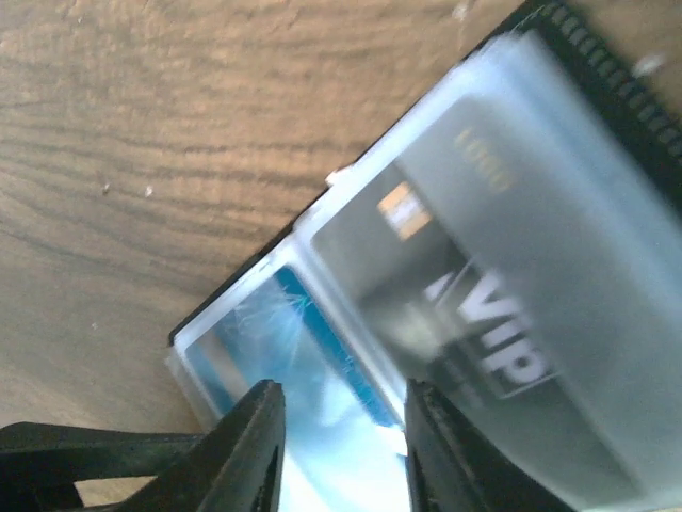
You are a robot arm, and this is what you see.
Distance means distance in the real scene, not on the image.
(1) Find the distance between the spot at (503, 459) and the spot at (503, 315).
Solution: Approximately 0.037 metres.
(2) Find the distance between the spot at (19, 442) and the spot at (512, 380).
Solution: Approximately 0.139 metres.
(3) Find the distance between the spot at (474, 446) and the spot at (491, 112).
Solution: Approximately 0.066 metres.
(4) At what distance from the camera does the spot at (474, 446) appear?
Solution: Approximately 0.064 metres.
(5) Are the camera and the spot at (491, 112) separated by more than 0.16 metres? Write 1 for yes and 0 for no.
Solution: 0
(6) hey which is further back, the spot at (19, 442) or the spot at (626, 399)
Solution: The spot at (19, 442).
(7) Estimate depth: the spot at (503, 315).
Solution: Approximately 0.091 metres.
